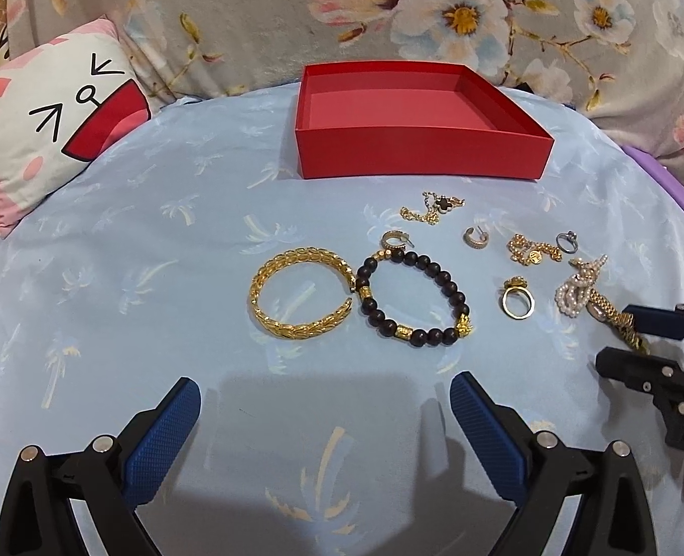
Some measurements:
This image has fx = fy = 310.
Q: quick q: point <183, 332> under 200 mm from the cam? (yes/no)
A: yes
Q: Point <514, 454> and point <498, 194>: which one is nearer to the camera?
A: point <514, 454>
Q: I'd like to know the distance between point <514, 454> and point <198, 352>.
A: approx. 145 mm
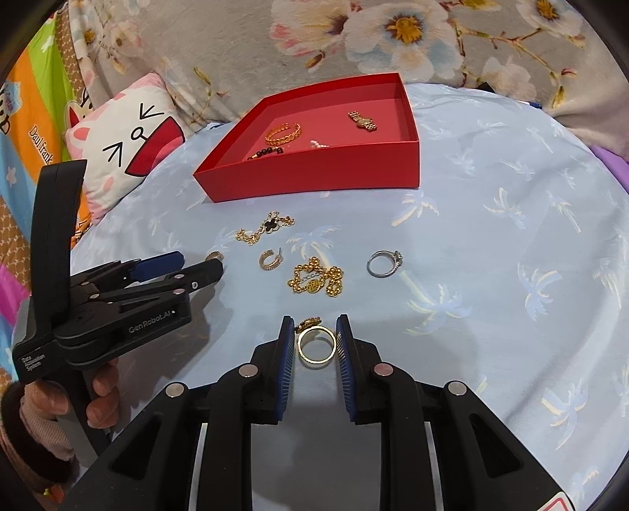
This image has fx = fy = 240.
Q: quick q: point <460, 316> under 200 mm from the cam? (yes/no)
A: yes
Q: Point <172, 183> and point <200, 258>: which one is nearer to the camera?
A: point <200, 258>
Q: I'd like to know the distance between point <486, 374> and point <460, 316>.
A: approx. 39 mm
